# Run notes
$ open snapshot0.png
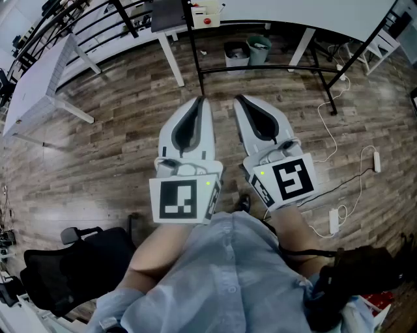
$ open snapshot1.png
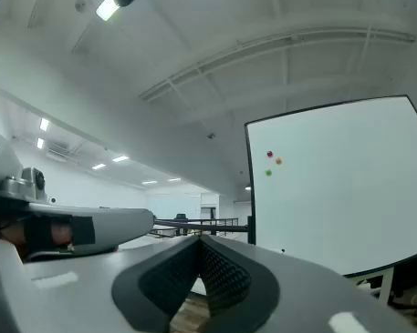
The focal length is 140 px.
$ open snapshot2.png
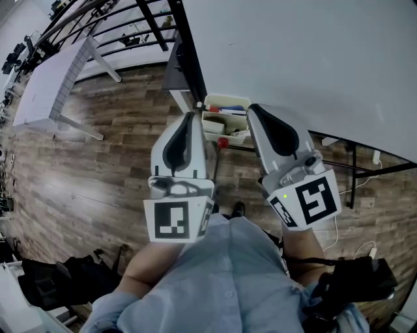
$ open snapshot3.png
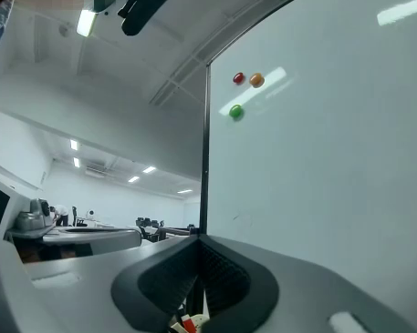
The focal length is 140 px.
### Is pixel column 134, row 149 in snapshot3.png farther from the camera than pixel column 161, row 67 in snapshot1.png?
Yes.

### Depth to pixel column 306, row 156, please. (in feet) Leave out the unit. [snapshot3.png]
0.5

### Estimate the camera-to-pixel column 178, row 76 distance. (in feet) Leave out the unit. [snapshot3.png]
7.5

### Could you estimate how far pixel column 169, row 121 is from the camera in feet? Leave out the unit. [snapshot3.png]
10.3

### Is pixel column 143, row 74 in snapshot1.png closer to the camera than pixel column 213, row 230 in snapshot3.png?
No.

